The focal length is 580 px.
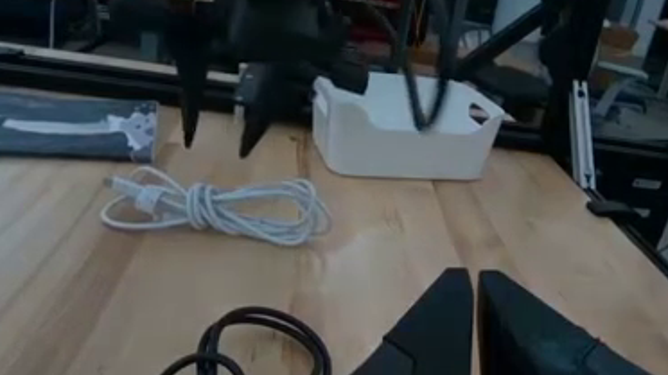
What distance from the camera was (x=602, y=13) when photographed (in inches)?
27.25

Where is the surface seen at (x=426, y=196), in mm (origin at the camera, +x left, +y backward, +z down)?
(-96, -590, 9)

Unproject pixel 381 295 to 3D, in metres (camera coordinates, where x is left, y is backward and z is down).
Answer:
(-0.035, -0.416, 0.077)

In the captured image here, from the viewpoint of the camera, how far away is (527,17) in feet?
2.319

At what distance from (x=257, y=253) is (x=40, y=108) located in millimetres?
340

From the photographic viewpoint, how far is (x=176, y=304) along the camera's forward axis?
385mm

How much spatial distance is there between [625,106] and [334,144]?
2758 mm

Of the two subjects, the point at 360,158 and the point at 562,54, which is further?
the point at 562,54

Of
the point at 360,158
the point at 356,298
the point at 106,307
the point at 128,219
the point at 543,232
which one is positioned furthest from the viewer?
the point at 360,158

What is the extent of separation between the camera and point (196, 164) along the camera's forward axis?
59.1cm

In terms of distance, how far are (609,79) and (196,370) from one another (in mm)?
2764

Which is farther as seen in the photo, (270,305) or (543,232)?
(543,232)

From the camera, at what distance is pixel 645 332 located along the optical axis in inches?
15.93

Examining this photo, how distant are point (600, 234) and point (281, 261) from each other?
1.077 feet

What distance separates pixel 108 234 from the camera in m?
0.452

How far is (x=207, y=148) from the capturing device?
63.3 centimetres

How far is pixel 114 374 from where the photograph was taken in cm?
32.5

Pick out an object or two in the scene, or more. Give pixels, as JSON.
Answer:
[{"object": "white-grey cable", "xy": [210, 205]}]
